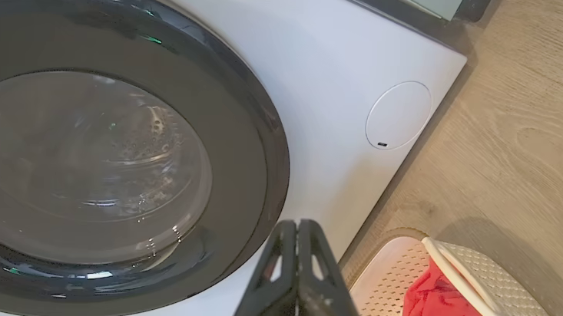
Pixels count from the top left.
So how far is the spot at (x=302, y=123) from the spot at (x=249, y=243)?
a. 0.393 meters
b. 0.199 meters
b
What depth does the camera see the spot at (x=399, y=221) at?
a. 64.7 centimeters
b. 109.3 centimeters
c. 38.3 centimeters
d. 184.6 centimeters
a
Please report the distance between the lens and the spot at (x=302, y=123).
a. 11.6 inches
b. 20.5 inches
b
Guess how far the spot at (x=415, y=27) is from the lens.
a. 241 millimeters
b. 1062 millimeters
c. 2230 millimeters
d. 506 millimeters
d
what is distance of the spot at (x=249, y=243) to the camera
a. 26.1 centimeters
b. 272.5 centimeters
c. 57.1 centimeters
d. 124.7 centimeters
c
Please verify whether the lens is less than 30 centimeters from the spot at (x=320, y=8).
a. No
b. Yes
a
